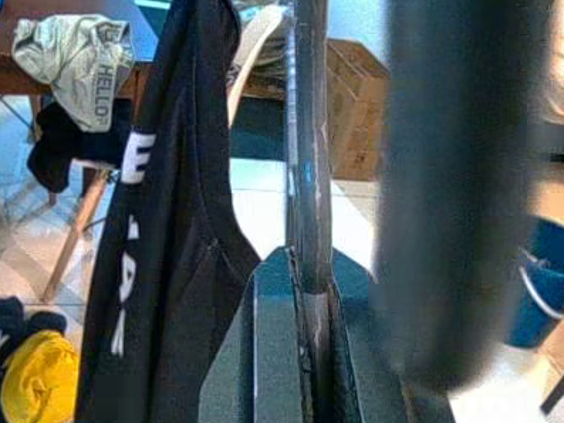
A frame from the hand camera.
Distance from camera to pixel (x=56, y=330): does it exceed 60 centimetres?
Yes.
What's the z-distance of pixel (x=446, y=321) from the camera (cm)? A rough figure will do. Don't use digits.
Eight centimetres.
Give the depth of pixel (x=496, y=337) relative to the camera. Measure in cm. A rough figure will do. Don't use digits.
Eight centimetres.
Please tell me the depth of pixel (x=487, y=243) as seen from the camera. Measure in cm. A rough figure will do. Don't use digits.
Eight centimetres.
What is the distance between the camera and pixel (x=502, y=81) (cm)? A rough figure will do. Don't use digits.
Seven centimetres.
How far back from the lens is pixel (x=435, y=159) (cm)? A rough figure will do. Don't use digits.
Eight centimetres.
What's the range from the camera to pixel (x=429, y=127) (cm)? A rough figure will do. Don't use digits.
Eight centimetres.
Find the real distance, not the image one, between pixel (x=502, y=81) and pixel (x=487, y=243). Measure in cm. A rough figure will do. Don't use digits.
Two centimetres.
